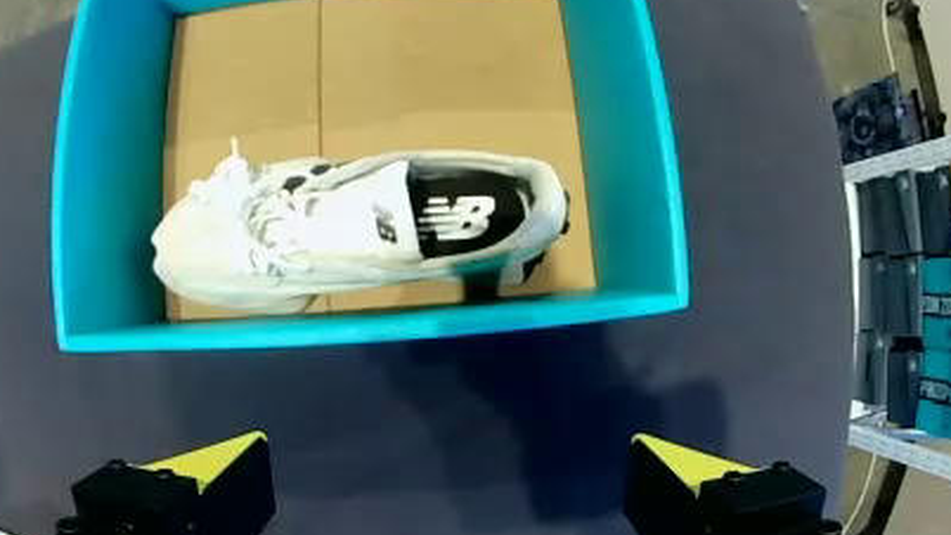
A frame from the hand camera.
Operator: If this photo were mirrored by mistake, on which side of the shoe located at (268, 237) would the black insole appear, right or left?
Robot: left
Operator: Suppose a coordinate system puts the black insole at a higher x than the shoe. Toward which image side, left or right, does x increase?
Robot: right
